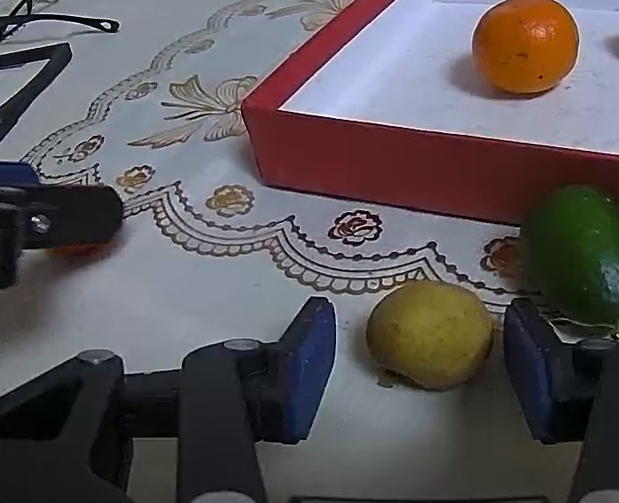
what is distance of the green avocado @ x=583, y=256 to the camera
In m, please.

0.157

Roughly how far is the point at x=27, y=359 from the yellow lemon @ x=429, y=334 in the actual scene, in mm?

129

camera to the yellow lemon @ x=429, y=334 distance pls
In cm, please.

15.1

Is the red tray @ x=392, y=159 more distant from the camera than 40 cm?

No

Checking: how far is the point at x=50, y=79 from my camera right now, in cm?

37.6

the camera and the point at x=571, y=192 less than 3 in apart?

No

